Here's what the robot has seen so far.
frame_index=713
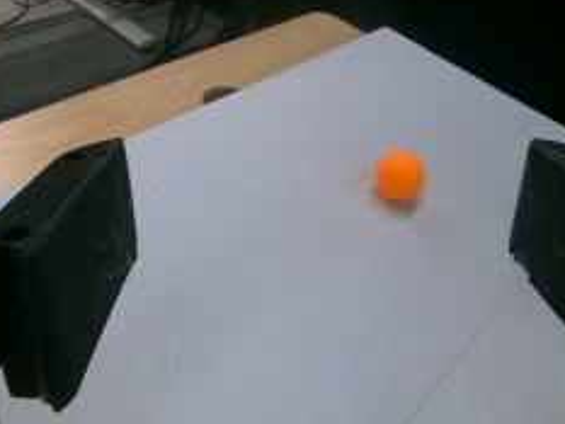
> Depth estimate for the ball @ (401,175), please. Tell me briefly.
The ball @ (401,175) appears at a camera distance of 16.1 inches.
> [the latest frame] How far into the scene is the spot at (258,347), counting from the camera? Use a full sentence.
Judging by eye, the spot at (258,347) is 12.6 inches from the camera.
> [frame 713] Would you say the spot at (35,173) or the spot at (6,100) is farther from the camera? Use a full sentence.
In terms of distance to the camera, between the spot at (35,173) and the spot at (6,100) the larger belongs to the spot at (6,100).
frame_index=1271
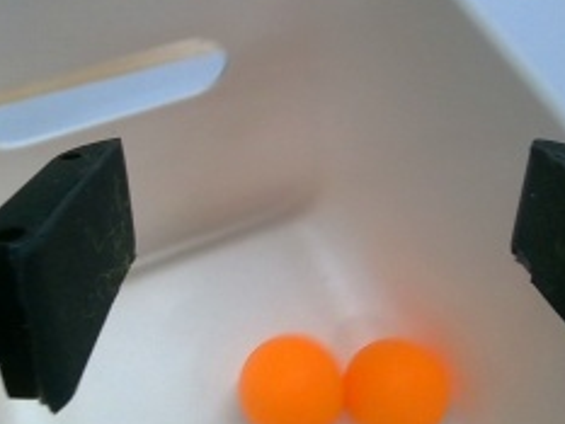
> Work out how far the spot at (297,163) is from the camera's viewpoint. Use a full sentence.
The z-distance from the camera to the spot at (297,163) is 9.2 inches.
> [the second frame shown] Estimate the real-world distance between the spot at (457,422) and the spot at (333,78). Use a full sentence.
A straight line from the spot at (457,422) to the spot at (333,78) would be 5.9 inches long.
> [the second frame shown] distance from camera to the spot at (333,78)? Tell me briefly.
The spot at (333,78) sits 7.5 inches from the camera.
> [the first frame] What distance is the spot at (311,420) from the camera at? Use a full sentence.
The camera sees the spot at (311,420) at a depth of 11.5 inches.
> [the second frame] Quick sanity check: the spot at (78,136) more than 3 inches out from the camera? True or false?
true
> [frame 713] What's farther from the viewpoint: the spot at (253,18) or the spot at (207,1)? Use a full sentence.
Of the spot at (253,18) and the spot at (207,1), the camera is farther from the spot at (207,1).
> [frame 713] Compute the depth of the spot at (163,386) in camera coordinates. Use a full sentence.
The estimated depth of the spot at (163,386) from the camera is 11.6 inches.
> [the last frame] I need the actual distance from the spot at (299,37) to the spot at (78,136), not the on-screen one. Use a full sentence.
The segment joining the spot at (299,37) and the spot at (78,136) has a length of 3.2 inches.
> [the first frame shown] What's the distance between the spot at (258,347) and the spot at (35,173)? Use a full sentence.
From the spot at (258,347) to the spot at (35,173) it is 9.5 inches.
